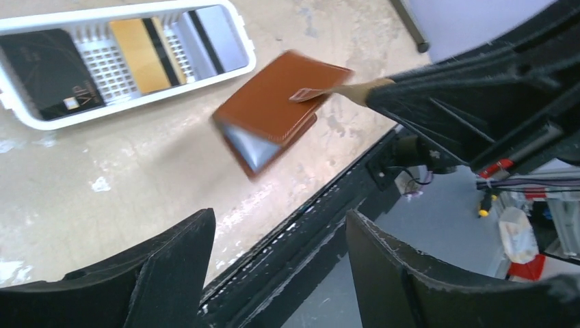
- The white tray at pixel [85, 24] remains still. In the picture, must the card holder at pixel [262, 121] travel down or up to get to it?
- Up
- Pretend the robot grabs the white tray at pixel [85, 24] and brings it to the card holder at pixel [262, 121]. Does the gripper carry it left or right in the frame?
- Right
